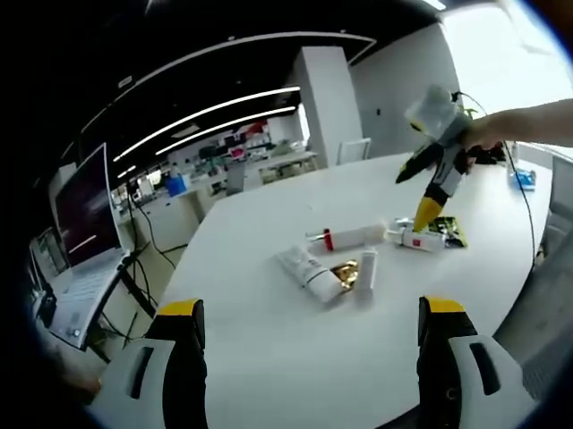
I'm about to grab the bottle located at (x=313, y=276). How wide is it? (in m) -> Looks like 0.04 m.
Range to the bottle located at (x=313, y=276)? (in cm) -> About 27 cm from the camera.
